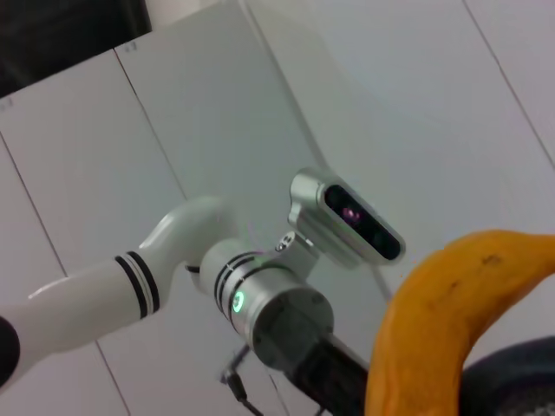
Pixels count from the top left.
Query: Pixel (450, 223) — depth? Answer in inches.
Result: Approx. 33.5 inches.
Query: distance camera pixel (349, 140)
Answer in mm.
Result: Approx. 1133 millimetres.
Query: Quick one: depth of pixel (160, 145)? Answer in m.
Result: Approx. 1.471 metres.
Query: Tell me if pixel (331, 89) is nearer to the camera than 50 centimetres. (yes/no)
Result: No.
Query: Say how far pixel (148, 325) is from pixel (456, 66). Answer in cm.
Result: Approx. 109.0 centimetres.
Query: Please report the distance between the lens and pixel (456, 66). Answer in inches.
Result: Approx. 26.1 inches.
